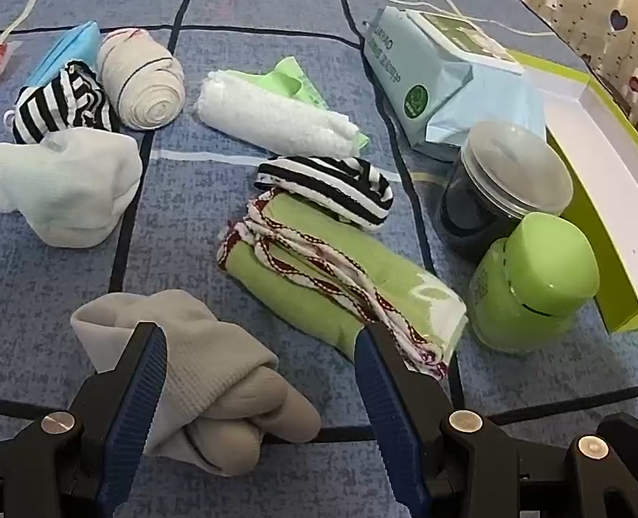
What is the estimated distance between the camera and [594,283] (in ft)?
0.628

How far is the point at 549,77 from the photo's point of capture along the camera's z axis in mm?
410

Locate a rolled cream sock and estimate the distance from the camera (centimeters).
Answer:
[142, 79], 23.5 centimeters

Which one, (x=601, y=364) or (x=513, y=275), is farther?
(x=601, y=364)

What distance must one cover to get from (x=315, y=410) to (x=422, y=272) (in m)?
0.083

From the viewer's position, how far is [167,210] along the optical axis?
0.232m

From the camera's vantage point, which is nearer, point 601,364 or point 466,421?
point 466,421

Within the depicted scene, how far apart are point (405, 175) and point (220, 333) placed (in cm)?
17.4

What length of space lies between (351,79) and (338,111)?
0.047 metres

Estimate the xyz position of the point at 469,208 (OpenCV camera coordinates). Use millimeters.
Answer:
(85, -27, 244)

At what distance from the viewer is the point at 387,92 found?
0.328 meters

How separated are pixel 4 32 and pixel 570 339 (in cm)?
50.6

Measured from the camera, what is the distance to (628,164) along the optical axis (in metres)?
0.378

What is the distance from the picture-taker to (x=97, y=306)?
0.539 feet

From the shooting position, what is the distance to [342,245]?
206mm

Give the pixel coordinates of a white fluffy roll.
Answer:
(279, 119)

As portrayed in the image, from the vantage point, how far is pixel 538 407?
0.699 ft

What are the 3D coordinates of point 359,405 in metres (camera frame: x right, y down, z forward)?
(0.019, 0.065, 0.195)

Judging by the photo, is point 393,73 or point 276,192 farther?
point 393,73
